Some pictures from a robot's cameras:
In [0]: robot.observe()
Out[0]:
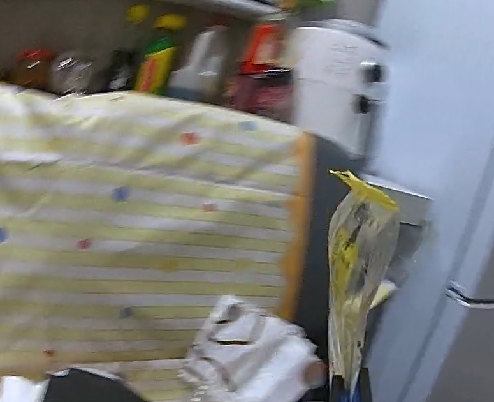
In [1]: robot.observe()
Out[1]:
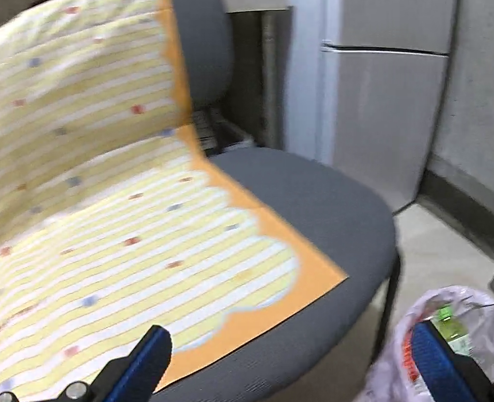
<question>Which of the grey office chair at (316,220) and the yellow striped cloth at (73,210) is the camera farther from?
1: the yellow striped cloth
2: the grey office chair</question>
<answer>1</answer>
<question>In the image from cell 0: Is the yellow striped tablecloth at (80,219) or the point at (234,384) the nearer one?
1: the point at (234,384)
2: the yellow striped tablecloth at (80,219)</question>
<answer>2</answer>
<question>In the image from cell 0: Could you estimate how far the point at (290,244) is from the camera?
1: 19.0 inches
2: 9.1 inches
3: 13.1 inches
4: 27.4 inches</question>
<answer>1</answer>
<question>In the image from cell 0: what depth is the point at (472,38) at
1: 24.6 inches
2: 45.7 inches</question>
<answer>1</answer>
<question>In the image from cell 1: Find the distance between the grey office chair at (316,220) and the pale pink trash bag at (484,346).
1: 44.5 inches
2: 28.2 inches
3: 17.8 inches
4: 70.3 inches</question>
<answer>3</answer>
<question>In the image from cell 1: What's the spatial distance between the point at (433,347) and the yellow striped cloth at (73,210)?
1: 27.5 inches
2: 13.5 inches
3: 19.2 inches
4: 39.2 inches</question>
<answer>3</answer>
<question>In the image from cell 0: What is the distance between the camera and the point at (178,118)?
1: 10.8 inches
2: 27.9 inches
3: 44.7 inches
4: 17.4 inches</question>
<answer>4</answer>
